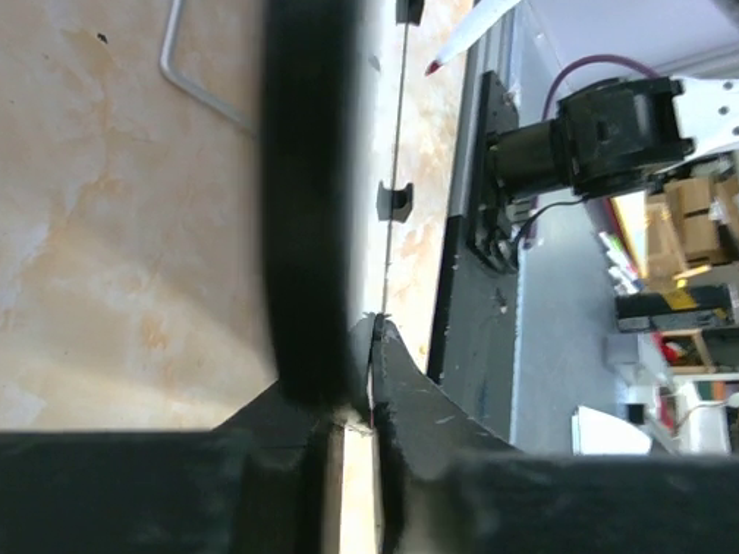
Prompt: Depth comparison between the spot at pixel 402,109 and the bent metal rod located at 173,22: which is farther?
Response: spot at pixel 402,109

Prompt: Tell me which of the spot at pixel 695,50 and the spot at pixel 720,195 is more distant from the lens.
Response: spot at pixel 720,195

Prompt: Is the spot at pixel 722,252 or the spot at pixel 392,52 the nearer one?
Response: spot at pixel 392,52

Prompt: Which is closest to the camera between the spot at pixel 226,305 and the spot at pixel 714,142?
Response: spot at pixel 226,305

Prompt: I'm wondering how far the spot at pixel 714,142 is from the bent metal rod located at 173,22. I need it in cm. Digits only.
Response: 39.2

